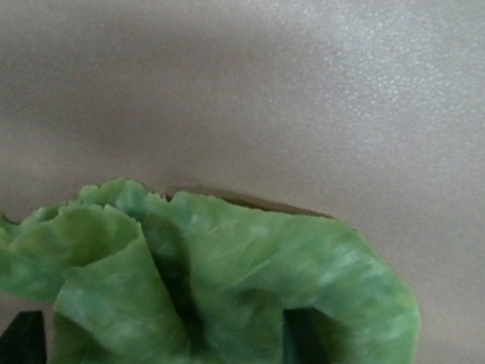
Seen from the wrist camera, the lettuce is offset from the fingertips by 0.3 cm to the right.
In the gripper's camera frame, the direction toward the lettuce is up.
